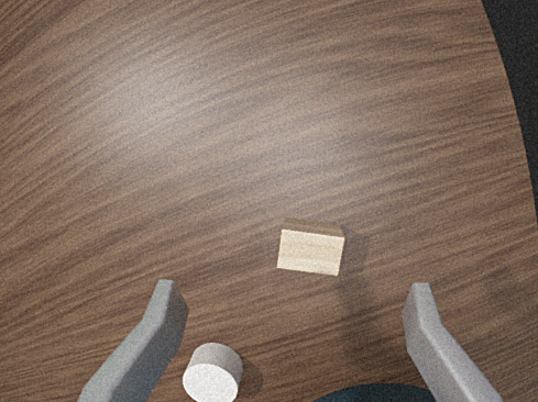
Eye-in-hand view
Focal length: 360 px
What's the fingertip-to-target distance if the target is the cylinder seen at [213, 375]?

6.0 inches

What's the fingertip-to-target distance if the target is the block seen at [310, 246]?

3.5 inches

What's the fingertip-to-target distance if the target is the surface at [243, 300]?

5.5 inches

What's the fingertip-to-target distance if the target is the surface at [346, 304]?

5.5 inches

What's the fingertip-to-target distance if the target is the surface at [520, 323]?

9.7 inches

